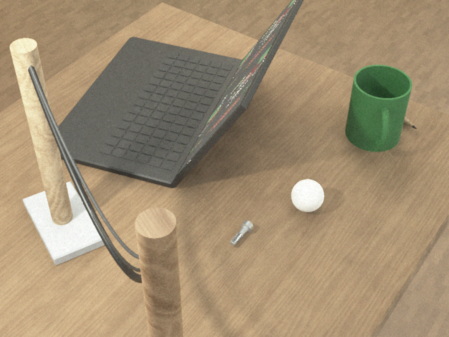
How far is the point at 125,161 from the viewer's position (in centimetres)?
98.6

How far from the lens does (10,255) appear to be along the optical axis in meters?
0.88

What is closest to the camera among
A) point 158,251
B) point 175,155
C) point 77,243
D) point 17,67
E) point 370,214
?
point 158,251

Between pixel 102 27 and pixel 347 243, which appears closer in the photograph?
pixel 347 243

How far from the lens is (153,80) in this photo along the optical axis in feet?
3.67

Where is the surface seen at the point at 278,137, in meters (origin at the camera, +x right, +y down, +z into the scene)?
(0.081, -0.046, 1.044)

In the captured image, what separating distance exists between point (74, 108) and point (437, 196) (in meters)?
0.55

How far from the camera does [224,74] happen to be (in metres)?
1.13

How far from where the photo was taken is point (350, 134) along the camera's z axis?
1029mm

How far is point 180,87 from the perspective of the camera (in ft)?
3.63

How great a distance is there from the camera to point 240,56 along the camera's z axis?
119.1cm

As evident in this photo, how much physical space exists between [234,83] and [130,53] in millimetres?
230

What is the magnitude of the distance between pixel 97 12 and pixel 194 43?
1.38m

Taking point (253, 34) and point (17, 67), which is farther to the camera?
point (253, 34)

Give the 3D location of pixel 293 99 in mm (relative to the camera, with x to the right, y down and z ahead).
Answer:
(109, -109, 1109)

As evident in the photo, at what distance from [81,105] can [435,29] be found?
66.63 inches

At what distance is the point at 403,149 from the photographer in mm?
1026
